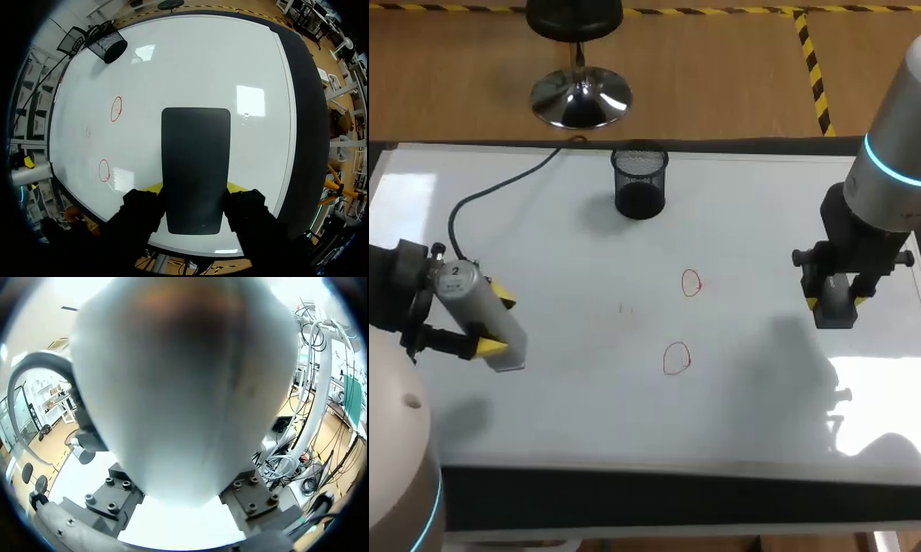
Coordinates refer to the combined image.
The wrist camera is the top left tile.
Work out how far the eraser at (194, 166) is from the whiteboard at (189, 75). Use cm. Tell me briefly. roughly 16.6cm
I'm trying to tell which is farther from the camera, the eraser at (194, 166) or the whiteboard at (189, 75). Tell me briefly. The whiteboard sits farther back.
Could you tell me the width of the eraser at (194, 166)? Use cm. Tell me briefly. Close to 4.8cm.
